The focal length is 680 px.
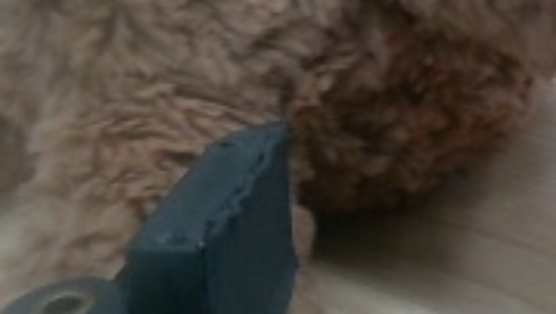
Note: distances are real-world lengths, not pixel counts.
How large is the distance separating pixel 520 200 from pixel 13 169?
145 mm

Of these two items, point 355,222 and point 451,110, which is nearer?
point 451,110

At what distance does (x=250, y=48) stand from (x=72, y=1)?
0.038 m

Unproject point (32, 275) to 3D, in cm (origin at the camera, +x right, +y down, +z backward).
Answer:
(-4.2, 2.1, -13.2)

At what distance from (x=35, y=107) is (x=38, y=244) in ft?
0.128

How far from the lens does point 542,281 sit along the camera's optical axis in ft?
0.512

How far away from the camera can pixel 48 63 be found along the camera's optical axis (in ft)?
0.506

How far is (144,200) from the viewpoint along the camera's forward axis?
0.123 meters

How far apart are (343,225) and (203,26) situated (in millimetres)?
71

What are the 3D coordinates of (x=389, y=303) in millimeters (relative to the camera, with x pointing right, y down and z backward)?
(28, 36, -165)

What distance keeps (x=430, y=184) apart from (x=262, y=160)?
0.089 metres

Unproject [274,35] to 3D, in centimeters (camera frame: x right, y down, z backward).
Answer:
(0.0, -2.4, -13.6)

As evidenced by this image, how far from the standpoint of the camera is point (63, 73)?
15.2 centimetres

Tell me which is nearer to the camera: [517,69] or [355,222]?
[517,69]

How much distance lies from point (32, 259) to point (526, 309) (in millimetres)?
104

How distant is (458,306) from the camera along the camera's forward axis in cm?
15.9

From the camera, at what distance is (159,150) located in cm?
13.6

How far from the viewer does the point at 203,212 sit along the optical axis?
0.076 meters

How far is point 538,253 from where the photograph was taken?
0.529ft

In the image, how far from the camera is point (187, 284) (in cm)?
7.1
